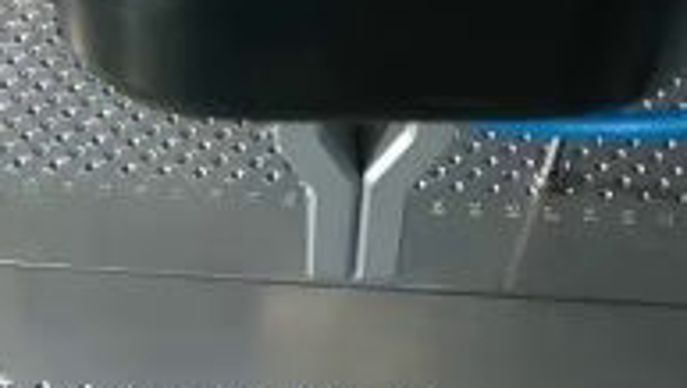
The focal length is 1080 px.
camera depth of the spot at (105, 222) (millimeters): 560
camera-to-spot at (197, 240) distance (millimeters): 556
the spot at (1, 211) camera depth (millimeters): 560
the spot at (418, 279) depth value (millimeters): 550
